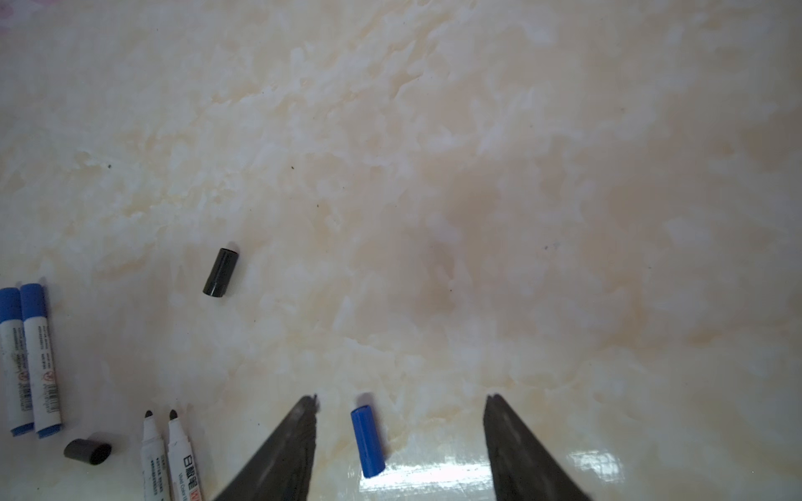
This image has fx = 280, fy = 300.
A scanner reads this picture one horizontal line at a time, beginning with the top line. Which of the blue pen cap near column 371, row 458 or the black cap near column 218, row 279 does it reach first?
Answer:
the black cap
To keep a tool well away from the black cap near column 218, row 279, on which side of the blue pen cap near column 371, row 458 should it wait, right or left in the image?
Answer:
right
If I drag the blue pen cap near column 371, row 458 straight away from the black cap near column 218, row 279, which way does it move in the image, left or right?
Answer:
right
